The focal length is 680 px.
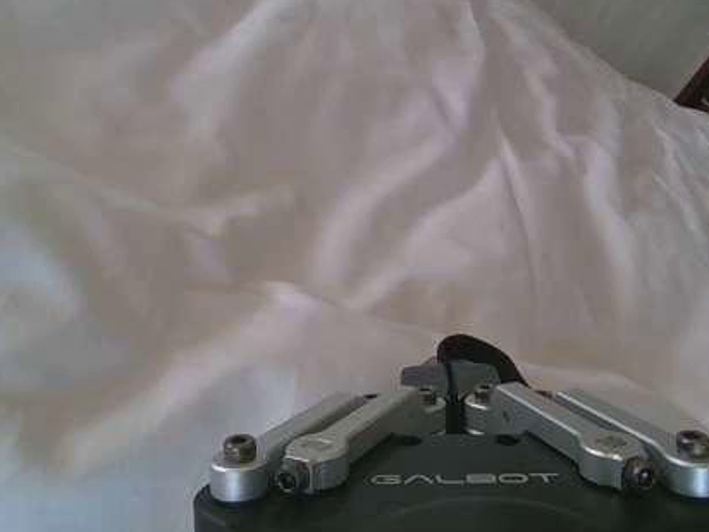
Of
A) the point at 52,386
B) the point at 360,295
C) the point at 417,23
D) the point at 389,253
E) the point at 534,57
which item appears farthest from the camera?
the point at 534,57

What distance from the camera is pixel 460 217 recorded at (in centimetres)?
39.3

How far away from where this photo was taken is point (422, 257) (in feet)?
1.123

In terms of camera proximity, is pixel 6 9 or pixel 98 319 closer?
pixel 98 319

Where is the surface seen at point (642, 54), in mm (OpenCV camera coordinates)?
(1448, -1063, 3239)

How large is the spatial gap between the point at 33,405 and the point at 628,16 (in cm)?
351.9

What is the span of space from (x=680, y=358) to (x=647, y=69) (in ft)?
10.886

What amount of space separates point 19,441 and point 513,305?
0.237 metres

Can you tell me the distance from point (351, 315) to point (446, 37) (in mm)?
486

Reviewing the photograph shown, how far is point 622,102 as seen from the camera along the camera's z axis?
104.2 cm

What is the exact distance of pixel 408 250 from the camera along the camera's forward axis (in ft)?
1.129

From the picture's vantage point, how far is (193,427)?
194 mm

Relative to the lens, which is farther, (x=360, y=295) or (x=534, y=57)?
(x=534, y=57)

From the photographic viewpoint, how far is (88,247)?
22.3 centimetres

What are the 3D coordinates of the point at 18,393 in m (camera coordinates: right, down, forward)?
(-0.083, 0.031, 0.176)

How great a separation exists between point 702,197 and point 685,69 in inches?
114.19

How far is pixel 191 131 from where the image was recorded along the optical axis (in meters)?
0.331

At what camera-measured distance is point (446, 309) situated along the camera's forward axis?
31.1cm

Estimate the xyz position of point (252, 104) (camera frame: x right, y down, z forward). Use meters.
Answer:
(-0.056, -0.090, 0.378)

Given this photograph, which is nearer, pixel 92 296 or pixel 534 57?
pixel 92 296

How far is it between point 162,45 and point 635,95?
1057 millimetres

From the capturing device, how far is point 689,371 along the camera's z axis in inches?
15.93

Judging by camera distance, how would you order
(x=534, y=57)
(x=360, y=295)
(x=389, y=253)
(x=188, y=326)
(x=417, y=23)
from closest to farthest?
(x=188, y=326) < (x=360, y=295) < (x=389, y=253) < (x=417, y=23) < (x=534, y=57)
